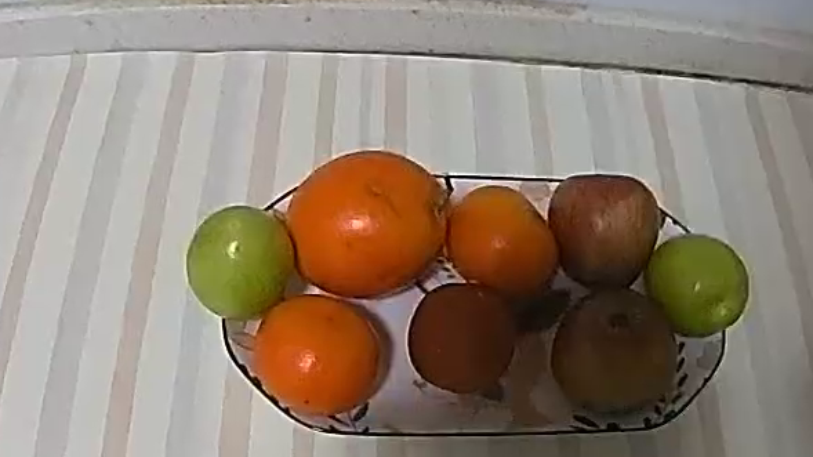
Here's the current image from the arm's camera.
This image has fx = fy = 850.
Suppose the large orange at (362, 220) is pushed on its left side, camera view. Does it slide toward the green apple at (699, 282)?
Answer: yes
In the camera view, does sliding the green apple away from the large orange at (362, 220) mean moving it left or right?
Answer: right
